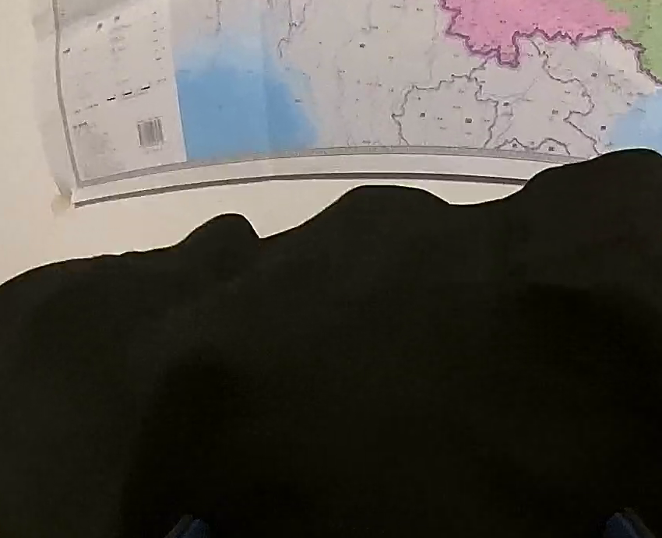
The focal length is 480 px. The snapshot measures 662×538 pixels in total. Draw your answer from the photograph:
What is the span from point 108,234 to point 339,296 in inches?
13.44

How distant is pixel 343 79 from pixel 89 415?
25.0 centimetres

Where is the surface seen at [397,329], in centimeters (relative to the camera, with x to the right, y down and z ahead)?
(1.9, 1.8, 13.8)

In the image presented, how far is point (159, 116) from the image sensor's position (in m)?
0.35

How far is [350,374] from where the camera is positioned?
0.12 m

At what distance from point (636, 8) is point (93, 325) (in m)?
0.32

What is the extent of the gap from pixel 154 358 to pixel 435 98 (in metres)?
0.23

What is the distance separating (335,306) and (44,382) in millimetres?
99

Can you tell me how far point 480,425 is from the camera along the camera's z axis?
10.6 cm

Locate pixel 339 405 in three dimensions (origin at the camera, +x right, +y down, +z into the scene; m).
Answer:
(0.002, 0.033, 0.115)

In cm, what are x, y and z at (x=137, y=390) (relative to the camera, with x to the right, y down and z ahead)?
(-5.6, 3.1, 12.5)

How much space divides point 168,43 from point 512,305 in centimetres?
32.0

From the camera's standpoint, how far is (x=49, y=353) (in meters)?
0.14

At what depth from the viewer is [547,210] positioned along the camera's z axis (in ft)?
0.57

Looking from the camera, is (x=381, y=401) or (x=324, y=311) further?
(x=324, y=311)

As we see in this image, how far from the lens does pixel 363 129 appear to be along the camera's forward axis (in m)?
0.31

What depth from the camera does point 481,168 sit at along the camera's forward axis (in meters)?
0.29

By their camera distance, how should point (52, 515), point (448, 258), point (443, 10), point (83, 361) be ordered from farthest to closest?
point (443, 10) > point (448, 258) > point (83, 361) > point (52, 515)

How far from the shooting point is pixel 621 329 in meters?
0.11

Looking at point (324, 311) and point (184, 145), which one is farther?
point (184, 145)

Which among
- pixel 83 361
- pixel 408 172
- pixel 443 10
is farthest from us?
pixel 408 172

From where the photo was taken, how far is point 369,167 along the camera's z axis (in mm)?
313

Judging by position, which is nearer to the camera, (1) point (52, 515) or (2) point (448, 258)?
(1) point (52, 515)
